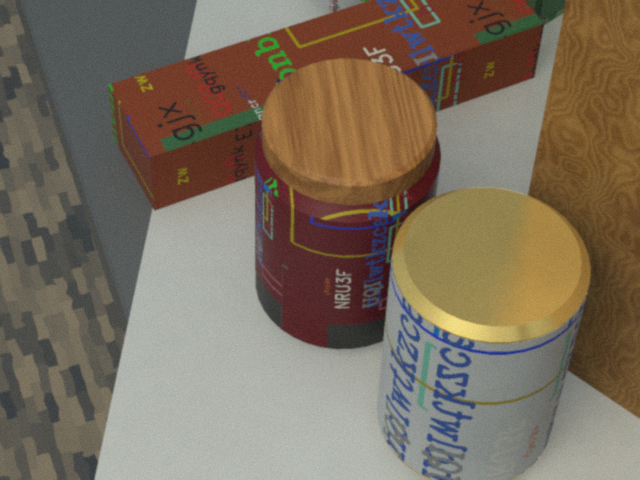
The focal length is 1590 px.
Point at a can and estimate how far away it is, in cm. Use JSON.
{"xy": [479, 332], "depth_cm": 57.1}
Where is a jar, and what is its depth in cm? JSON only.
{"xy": [338, 195], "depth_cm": 61.6}
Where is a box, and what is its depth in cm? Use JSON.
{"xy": [227, 89], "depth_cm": 74.1}
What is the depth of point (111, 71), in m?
0.80
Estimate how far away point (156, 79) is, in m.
0.74
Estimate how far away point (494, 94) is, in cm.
79.8
